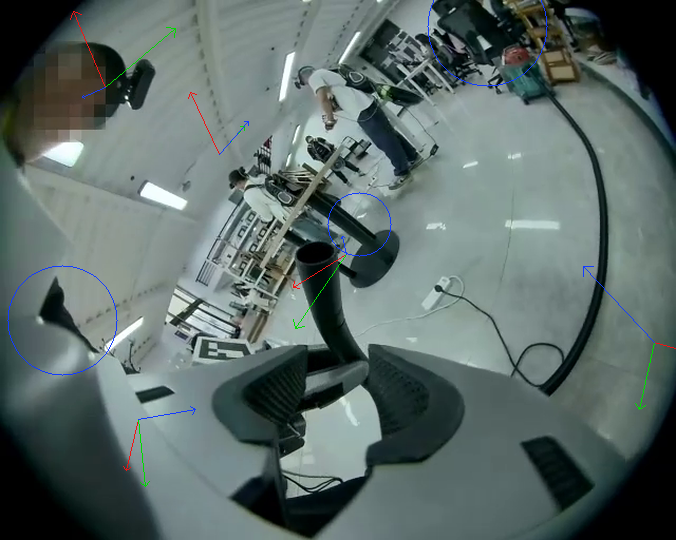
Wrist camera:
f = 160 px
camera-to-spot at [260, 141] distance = 11.3 ft
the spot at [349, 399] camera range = 2.6 ft
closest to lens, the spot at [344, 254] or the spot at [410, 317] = the spot at [410, 317]
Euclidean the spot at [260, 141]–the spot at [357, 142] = 9.7 ft
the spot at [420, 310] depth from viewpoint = 2.5 ft
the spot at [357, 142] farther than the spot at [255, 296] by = 2.3 ft
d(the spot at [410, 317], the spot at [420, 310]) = 0.2 ft
